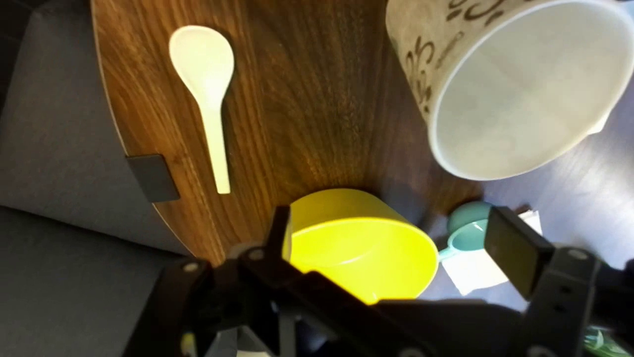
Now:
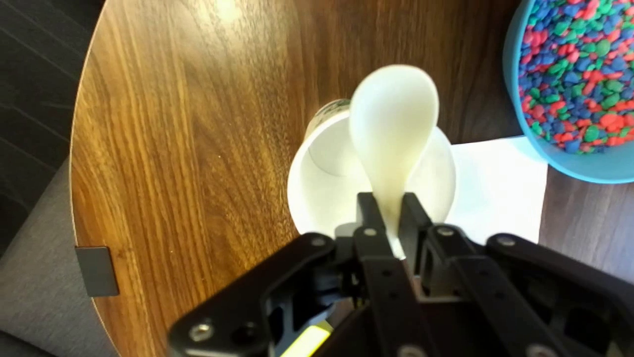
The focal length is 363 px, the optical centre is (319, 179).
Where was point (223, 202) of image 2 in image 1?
[284, 98]
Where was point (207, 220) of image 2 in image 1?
[267, 119]
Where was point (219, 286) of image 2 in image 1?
[281, 182]
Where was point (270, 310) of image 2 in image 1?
on the gripper
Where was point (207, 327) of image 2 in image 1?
on the gripper
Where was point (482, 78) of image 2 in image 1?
out of view
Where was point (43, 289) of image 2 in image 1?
[52, 171]
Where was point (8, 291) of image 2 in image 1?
[16, 175]
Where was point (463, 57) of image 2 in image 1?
out of view
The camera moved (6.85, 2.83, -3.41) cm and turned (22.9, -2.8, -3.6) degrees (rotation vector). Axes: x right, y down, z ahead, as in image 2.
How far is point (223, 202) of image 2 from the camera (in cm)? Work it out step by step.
In image 1: (284, 98)
Lens distortion: small
Without the rotation = (284, 98) rotated by (-22.9, 2.8, 3.6) degrees = (303, 244)
Parallax in x = 303 - 223 = 80 px
Pixels from centre = 303 - 319 = -16 px
Depth = (focal length × move right - pixels from centre × move ahead) / parallax = (363 × 6.85 - (-16) × (-3.41)) / 80 = (2486.55 - 54.56) / 80 = 2431.99 / 80 = 30.4 cm
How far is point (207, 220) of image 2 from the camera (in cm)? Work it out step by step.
In image 1: (267, 119)
Lens distortion: small
Without the rotation = (267, 119) rotated by (-22.9, 2.8, 3.6) degrees = (284, 263)
Parallax in x = 284 - 207 = 77 px
Pixels from centre = 284 - 319 = -35 px
Depth = (focal length × move right - pixels from centre × move ahead) / parallax = (363 × 6.85 - (-35) × (-3.41)) / 77 = (2486.55 - 119.35) / 77 = 2367.2 / 77 = 30.7 cm
